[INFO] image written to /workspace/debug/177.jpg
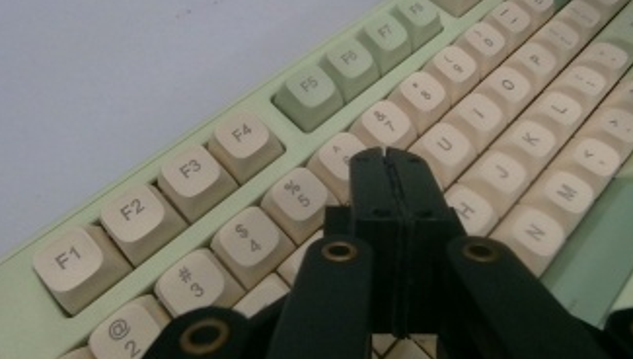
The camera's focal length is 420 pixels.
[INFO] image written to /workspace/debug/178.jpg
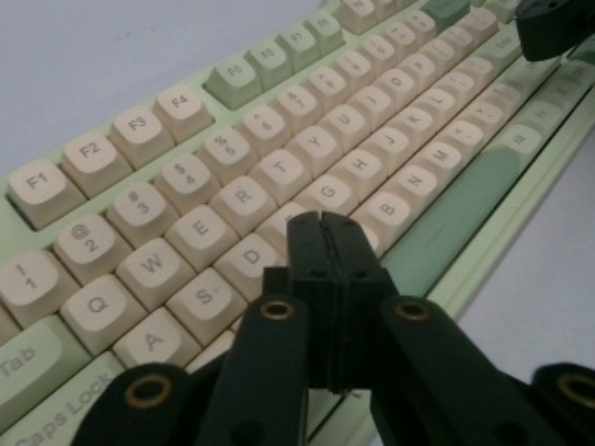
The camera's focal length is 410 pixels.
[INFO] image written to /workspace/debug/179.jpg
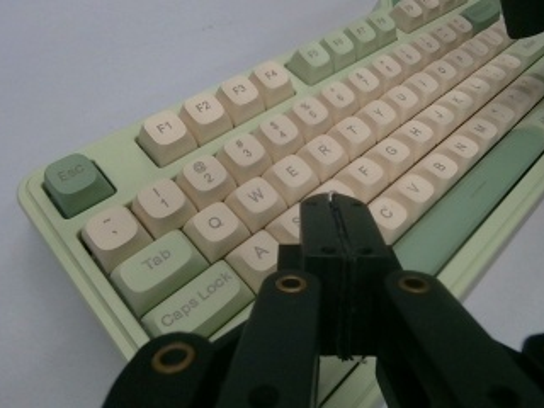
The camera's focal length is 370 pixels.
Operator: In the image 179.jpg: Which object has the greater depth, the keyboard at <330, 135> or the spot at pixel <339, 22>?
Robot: the spot at pixel <339, 22>
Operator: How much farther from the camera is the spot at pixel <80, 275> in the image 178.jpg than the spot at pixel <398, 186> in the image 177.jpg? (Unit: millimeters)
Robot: 31 millimetres
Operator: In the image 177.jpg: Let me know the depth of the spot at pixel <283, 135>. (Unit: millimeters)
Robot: 141 millimetres
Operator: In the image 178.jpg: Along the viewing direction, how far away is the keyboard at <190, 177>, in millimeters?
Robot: 134 millimetres
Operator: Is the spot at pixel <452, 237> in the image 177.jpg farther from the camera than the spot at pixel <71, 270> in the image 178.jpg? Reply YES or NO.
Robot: NO
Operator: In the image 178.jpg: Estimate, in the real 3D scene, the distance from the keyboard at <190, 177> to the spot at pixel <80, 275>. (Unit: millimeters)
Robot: 46 millimetres
